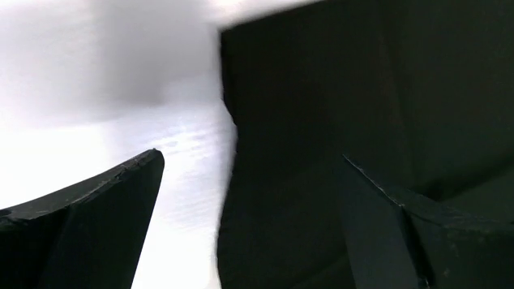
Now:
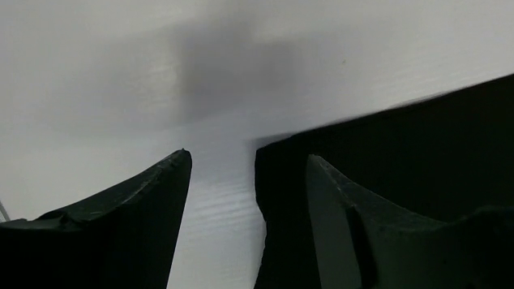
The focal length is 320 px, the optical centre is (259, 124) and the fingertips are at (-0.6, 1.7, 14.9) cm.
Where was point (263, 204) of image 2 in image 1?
[231, 105]
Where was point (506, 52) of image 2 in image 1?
out of view
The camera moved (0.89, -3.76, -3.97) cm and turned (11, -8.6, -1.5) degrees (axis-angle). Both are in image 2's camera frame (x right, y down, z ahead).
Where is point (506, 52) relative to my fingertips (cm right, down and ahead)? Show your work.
Match in image 1: out of view, so can't triangulate
Estimated depth ~ 19.8 cm
Right of the camera ~ 15.5 cm
Down from the camera ~ -4.5 cm
From the fingertips = (right, down, depth) - fingertips = (15.5, -4.5, 19.8) - (-0.6, 1.7, 14.9) = (16.1, -6.2, 4.9) cm
Between the fingers? no
